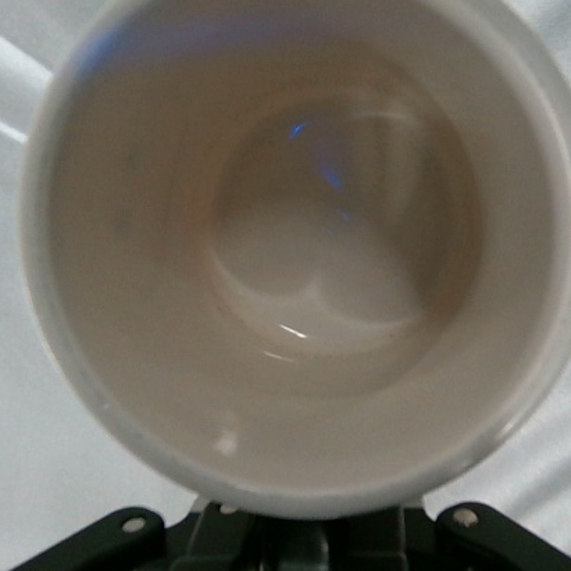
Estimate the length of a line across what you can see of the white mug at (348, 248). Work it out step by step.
Real span ~ 17.7 cm
Edges: (77, 49), (544, 392)
Apparent span = sqrt((544 - 77)**2 + (392 - 49)**2) = 579 px
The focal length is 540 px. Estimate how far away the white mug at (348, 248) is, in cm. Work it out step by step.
Distance from the camera = focal length * real span / apparent span = 540 * 17.7 / 579 = 16.5 cm
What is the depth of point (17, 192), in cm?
17.4
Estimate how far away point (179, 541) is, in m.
0.111
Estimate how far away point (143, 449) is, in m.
0.092
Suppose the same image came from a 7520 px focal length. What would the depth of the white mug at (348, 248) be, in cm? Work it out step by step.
Distance from the camera = focal length * real span / apparent span = 7520 * 17.7 / 579 = 229.9 cm
